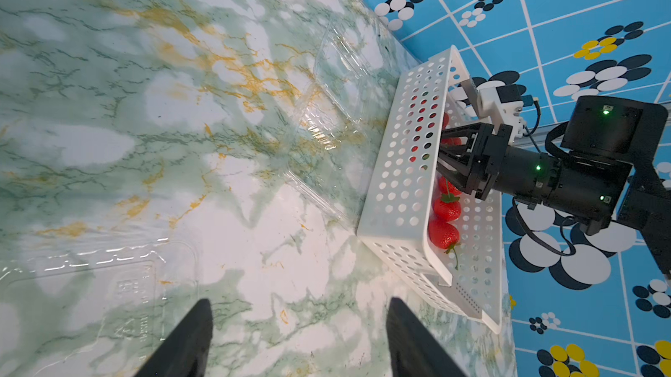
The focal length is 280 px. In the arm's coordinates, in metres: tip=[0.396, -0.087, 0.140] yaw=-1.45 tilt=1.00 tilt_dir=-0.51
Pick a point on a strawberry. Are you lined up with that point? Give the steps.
Strawberry: at (447, 205)
Going straight down, the gripper lands at: (164, 279)
Offset right in the image ≈ 0.396 m
Offset up in the image ≈ 0.072 m
Image right, in the arm's axes = (cos(yaw), sin(yaw)) = (cos(-1.45), sin(-1.45)) = (0.121, -0.993)
Image up, in the arm's axes = (-sin(yaw), cos(yaw)) = (0.993, 0.121)
Move = offset right * image right + offset up * image up = 0.396 * (0.121, -0.993) + 0.072 * (0.993, 0.121) = (0.119, -0.385) m
New position = tip + move = (0.396, -0.087) + (0.119, -0.385) = (0.515, -0.472) m
Length of the move = sqrt(0.119^2 + (-0.385)^2) = 0.403 m
Lined up (within 0.02 m)? 0.403 >= 0.02, so no
